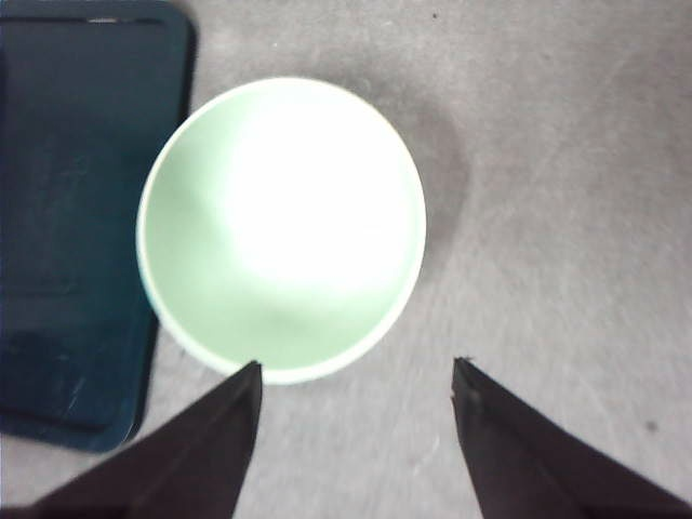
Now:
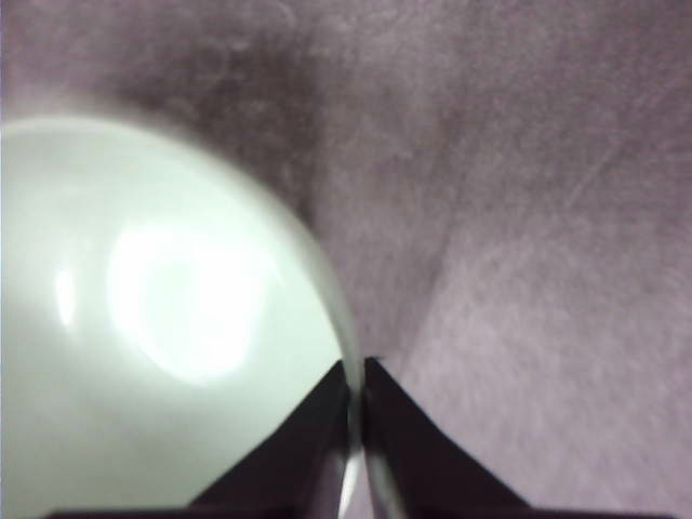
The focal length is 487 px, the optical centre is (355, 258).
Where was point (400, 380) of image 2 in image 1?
[434, 302]
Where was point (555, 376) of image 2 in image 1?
[537, 293]
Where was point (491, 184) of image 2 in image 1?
[486, 170]
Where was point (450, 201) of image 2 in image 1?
[461, 182]
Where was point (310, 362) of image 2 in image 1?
[377, 272]
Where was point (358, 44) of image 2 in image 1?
[404, 97]
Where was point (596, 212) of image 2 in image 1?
[551, 184]
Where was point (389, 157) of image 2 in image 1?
[423, 158]
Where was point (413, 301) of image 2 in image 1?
[441, 246]
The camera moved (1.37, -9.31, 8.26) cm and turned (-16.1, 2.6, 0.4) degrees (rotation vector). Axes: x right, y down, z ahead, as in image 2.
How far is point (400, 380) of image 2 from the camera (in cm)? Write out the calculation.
Match in image 1: (434, 302)
Lens distortion: small
Corrected for the turn = (434, 302) rotated by (16.1, -2.6, -0.4) degrees = (412, 164)
Disparity in y = 164 - 380 = -216 px
Pixels from centre = 164 - 258 = -94 px
Depth = (focal length * move down - pixels from centre * move ahead) / disparity = (487 * (-9.31) - (-94) * 8.26) / (-216) = (-4533.97 - (-776.44)) / (-216) = -3757.53 / (-216) = 17.4 cm
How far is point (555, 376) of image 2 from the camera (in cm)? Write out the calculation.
Match in image 1: (537, 293)
Lens distortion: small
Corrected for the turn = (537, 293) rotated by (16.1, -2.6, -0.4) degrees = (515, 154)
Disparity in y = 154 - 376 = -222 px
Pixels from centre = 154 - 258 = -104 px
Depth = (focal length * move down - pixels from centre * move ahead) / disparity = (487 * (-9.31) - (-104) * 8.26) / (-222) = (-4533.97 - (-859.04)) / (-222) = -3674.93 / (-222) = 16.6 cm
